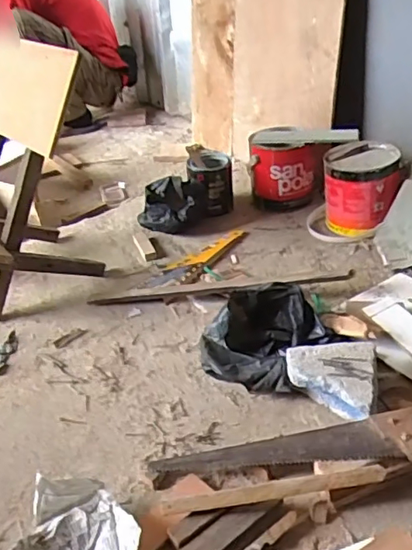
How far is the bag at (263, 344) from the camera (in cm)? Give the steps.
Edge pixels: (208, 375), (300, 287)
Real span: about 20.0 cm
Span in pixels = sqrt((300 - 208)^2 + (375 - 287)^2) = 127 px
Focal length: about 560 px
Depth = focal length * real span / span in pixels = 560 * 20.0 / 127 = 88.2 cm
